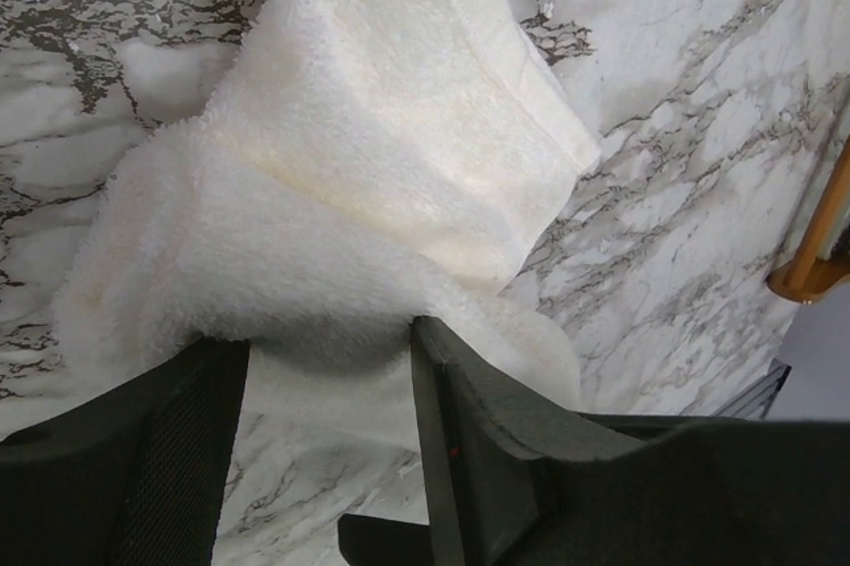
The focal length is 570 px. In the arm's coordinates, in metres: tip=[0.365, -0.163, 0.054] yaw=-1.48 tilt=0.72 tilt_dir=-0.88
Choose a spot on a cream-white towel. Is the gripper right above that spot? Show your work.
Cream-white towel: at (372, 157)
Spot straight below the gripper: (328, 327)
Gap right in the picture ≈ 0.022 m
Gap up in the picture ≈ 0.039 m
Picture right, in the arm's axes = (cos(yaw), sin(yaw)) = (cos(-1.48), sin(-1.48)) = (0.091, -0.996)
Picture up, in the arm's axes = (-sin(yaw), cos(yaw)) = (0.996, 0.091)
Move = gap right * picture right + gap up * picture up = 0.022 * (0.091, -0.996) + 0.039 * (0.996, 0.091) = (0.041, -0.018) m
Target = tip + move = (0.365, -0.163) + (0.041, -0.018) = (0.406, -0.181) m
Length of the move = sqrt(0.041^2 + (-0.018)^2) = 0.045 m
Lined up (within 0.02 m)? 0.045 >= 0.02, so no
